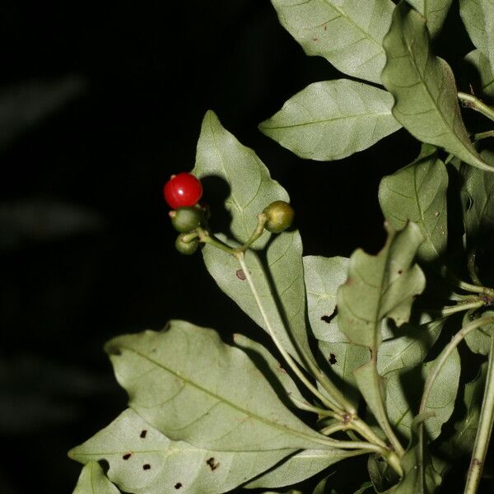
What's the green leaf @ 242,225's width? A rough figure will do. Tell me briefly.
About 18 millimetres.
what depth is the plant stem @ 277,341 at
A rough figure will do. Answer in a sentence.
The camera is 182 millimetres from the plant stem @ 277,341.
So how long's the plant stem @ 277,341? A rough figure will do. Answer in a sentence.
It's about 34 millimetres long.
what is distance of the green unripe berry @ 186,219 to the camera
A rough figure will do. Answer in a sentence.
I'd say 181 millimetres.
